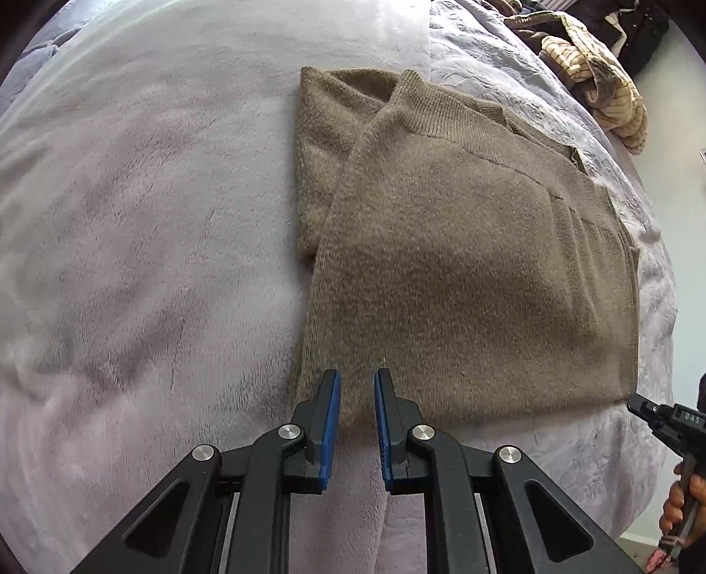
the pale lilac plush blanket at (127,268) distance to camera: 11 centimetres
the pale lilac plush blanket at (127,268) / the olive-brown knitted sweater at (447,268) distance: 18 centimetres
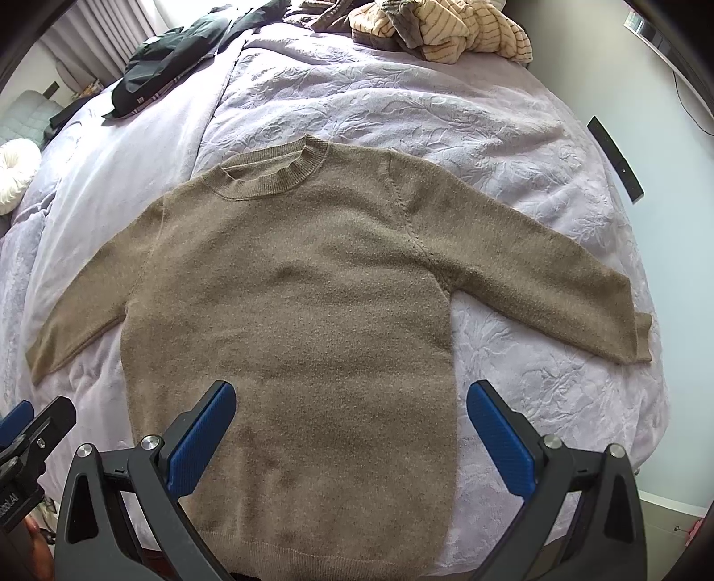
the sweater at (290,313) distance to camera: 27 centimetres
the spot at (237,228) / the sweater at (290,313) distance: 13 centimetres
